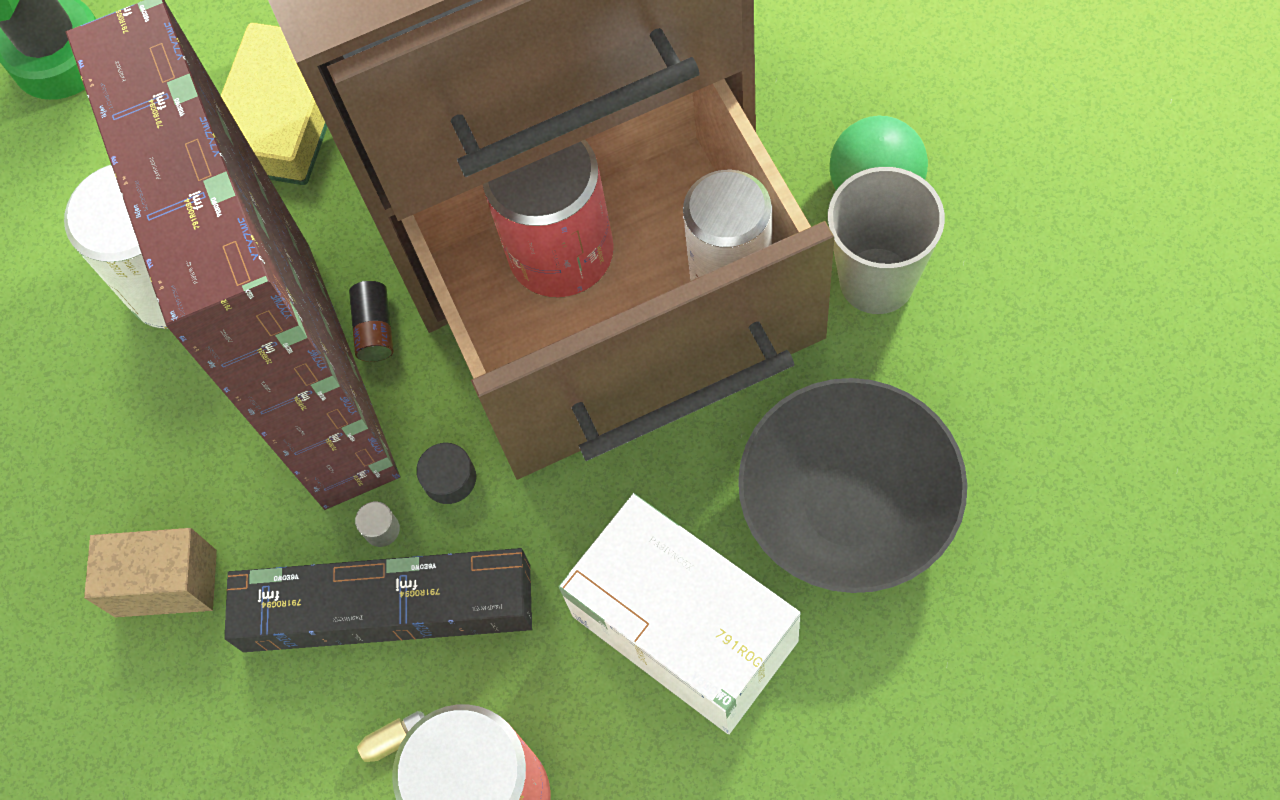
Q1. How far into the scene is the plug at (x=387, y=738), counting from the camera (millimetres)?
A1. 933

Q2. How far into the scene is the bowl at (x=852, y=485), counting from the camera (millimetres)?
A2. 985

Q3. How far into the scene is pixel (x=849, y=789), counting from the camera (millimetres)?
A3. 916

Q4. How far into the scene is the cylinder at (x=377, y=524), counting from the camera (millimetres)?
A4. 979

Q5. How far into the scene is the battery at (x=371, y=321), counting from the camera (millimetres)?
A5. 1034

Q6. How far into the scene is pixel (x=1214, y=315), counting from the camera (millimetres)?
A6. 1014

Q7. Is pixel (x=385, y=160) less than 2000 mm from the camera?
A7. yes

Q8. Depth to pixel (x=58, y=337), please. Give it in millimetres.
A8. 1078

